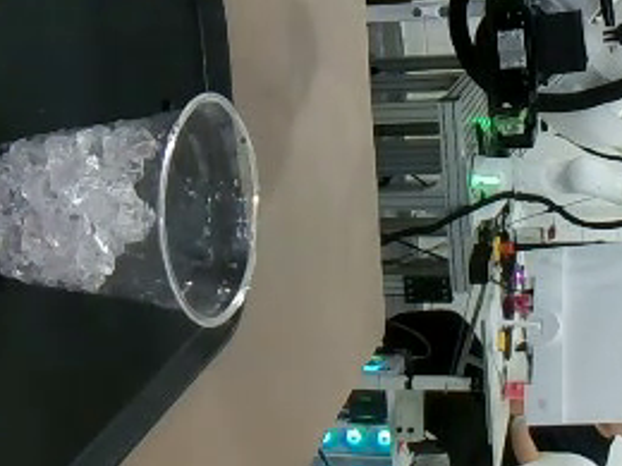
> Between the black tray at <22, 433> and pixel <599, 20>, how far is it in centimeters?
55.7 cm.
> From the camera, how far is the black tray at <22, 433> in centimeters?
39.1 cm.
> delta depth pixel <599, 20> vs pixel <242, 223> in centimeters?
30.5 cm.
